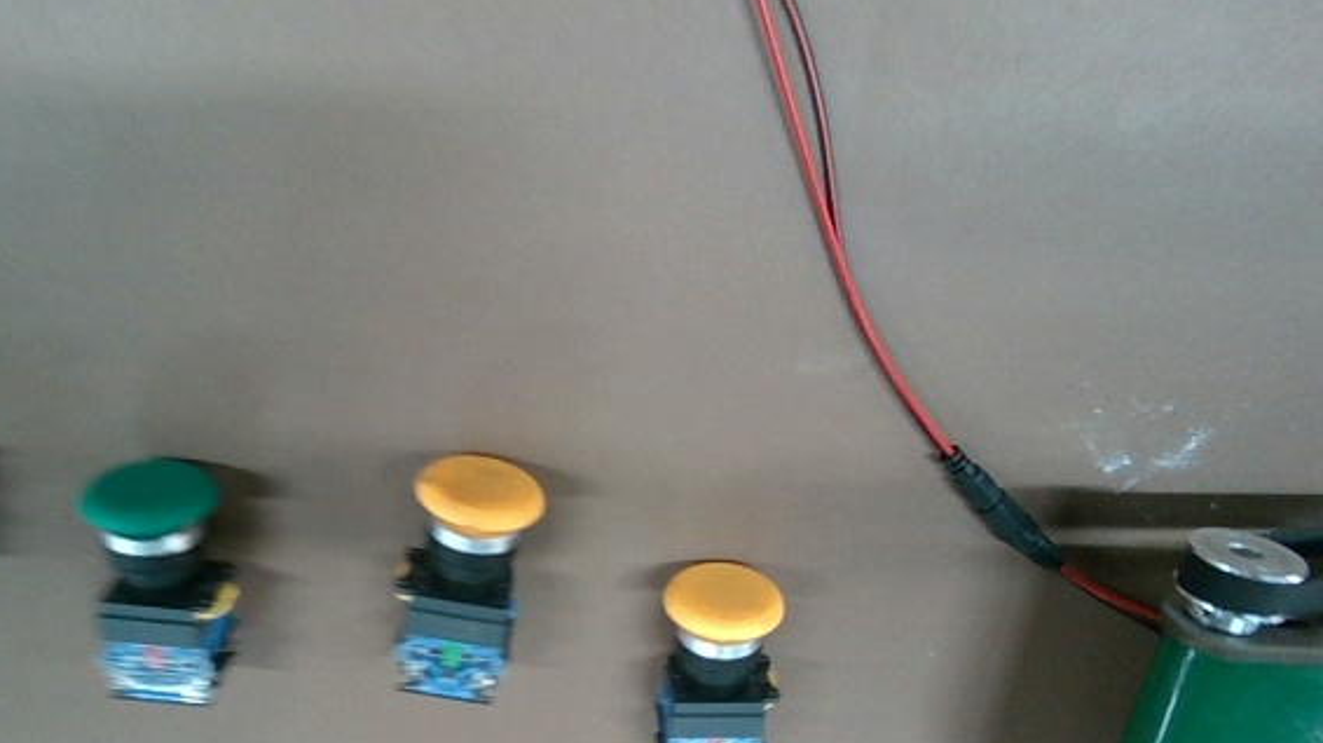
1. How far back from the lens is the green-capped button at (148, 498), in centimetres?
That's 27.8 cm.
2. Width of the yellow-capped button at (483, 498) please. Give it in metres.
About 0.039 m, judging by the image.
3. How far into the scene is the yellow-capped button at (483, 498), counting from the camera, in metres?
Roughly 0.275 m.
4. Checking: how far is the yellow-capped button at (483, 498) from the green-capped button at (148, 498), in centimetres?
Roughly 10.3 cm.
